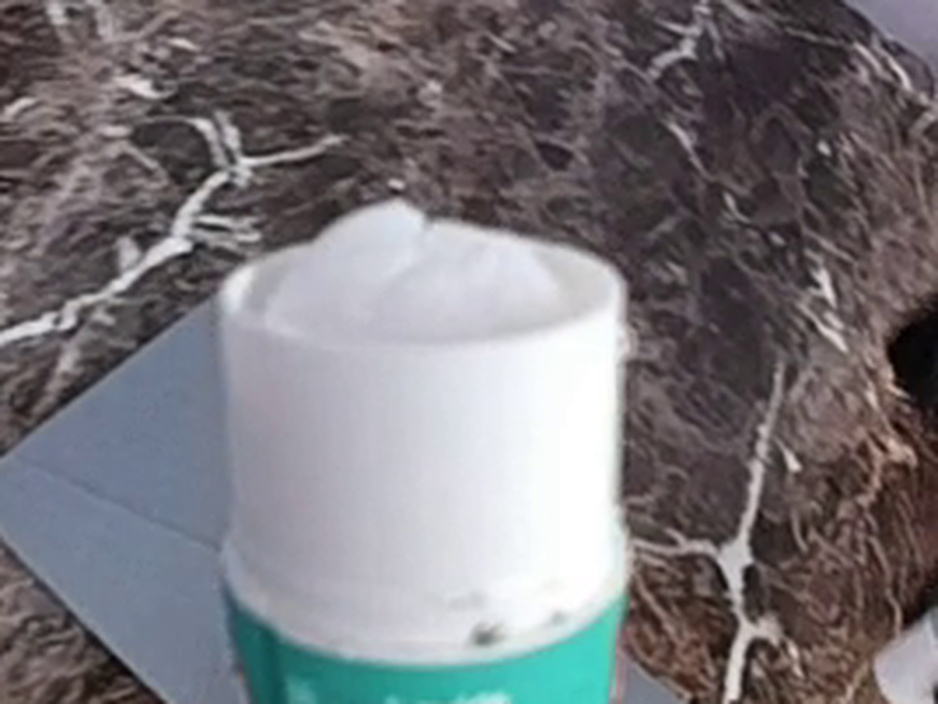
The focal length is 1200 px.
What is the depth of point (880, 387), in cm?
48.2
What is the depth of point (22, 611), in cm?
29.6
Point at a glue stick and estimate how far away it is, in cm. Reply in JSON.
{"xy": [421, 373], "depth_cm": 5.4}
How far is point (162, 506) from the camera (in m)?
0.324
